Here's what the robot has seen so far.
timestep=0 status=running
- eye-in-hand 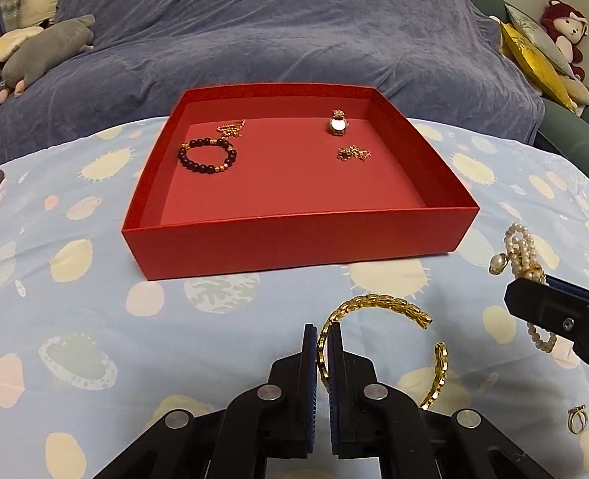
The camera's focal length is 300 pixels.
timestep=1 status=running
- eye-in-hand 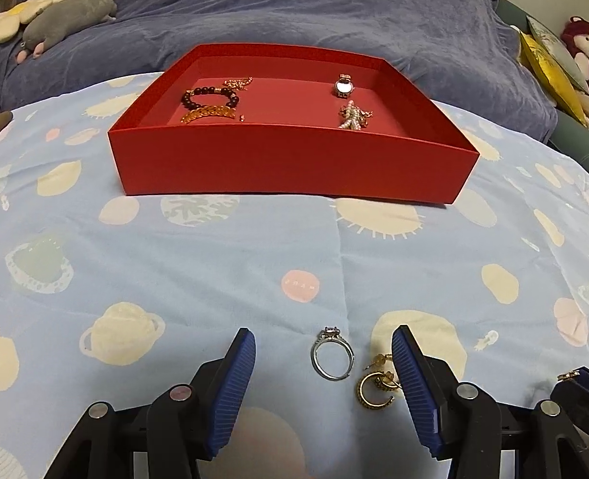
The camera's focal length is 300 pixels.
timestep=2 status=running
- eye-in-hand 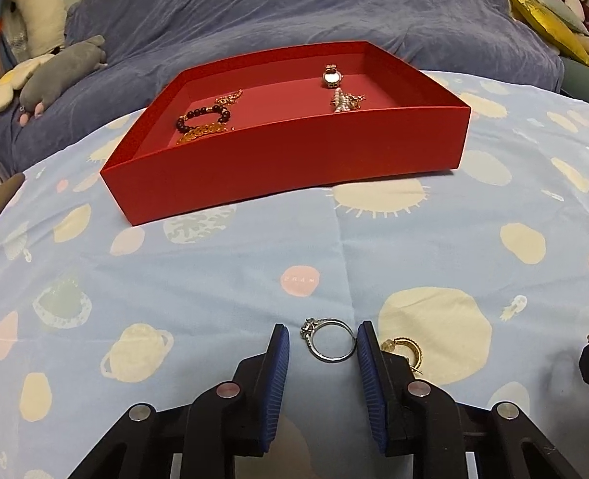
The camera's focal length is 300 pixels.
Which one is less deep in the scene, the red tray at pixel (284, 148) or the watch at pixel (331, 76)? The red tray is nearer the lens.
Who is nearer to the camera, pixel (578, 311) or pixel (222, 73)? The closer one is pixel (578, 311).
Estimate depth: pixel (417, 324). It's 12.1 centimeters away.
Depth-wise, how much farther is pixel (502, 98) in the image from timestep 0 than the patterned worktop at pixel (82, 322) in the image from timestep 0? It's 62.0 centimeters farther away.
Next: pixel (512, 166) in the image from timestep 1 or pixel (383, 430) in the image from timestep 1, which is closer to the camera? It looks like pixel (383, 430) in the image from timestep 1 is nearer.
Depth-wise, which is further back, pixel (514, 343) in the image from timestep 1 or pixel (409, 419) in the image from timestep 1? Pixel (514, 343) in the image from timestep 1 is more distant.
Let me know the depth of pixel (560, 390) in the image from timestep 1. I'd estimate 8.7 centimeters.
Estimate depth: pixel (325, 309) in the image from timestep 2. Estimated at 13.3 centimeters.
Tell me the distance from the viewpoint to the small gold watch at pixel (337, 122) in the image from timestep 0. The depth is 33.1 centimeters.
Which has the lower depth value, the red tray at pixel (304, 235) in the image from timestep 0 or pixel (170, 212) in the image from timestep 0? It looks like the red tray at pixel (304, 235) in the image from timestep 0 is nearer.
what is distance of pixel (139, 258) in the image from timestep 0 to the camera About 17.3 centimeters from the camera.
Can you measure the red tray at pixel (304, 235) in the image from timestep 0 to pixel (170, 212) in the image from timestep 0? Around 12.6 centimeters.
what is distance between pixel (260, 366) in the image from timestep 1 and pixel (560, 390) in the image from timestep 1 I'd say 14.8 centimeters.
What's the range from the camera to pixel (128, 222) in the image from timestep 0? About 16.6 centimeters.
